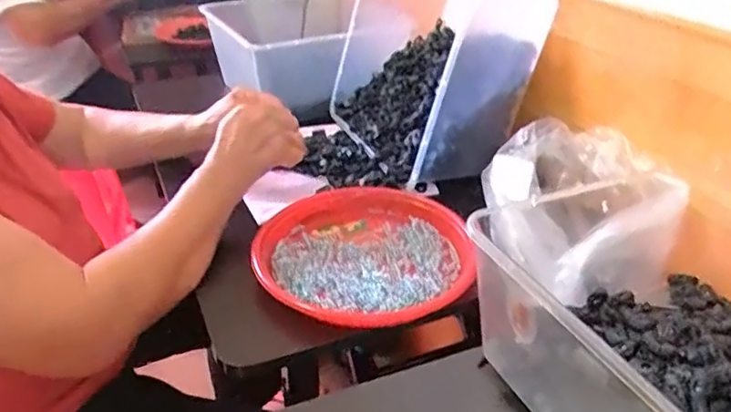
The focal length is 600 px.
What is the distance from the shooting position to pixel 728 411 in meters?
0.42

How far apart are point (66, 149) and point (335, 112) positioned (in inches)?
16.33

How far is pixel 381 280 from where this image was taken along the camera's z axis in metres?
0.63

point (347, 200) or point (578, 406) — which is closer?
point (578, 406)

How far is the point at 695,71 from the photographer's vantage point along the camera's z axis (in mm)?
612

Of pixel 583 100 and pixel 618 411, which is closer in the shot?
pixel 618 411

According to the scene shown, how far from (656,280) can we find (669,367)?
0.664 ft

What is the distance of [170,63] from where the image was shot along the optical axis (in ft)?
4.68

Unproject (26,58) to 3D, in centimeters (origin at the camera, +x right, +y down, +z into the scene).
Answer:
(-87.7, -38.1, 156.2)

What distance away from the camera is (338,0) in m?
1.35

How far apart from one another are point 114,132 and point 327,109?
33.2cm

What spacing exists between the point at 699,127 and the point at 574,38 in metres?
0.20

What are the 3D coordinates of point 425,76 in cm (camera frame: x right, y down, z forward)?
(9.1, -19.7, 91.7)

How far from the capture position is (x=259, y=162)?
2.409ft

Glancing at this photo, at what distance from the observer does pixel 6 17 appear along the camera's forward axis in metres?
1.43

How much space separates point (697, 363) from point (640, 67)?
388 millimetres

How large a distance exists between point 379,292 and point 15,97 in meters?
0.56

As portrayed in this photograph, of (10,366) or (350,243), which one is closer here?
(10,366)

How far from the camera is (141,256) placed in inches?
23.36

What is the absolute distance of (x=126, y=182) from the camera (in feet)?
8.03

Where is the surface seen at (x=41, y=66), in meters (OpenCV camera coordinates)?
(-0.866, -0.374, 1.612)

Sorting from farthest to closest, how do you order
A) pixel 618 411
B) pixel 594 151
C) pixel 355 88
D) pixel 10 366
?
pixel 355 88, pixel 594 151, pixel 10 366, pixel 618 411

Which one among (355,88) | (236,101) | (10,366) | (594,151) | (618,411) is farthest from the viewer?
(355,88)
